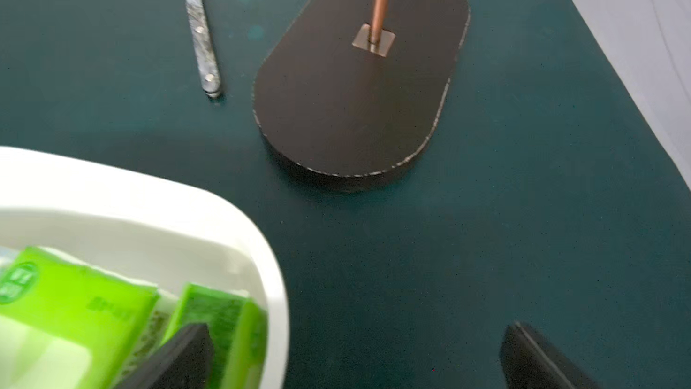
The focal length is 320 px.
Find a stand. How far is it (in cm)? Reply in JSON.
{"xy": [356, 85], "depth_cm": 22.2}
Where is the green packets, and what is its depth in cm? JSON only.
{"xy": [50, 330], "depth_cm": 9.9}
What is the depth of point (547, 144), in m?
0.234
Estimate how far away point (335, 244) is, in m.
0.185
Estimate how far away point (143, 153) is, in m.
0.202
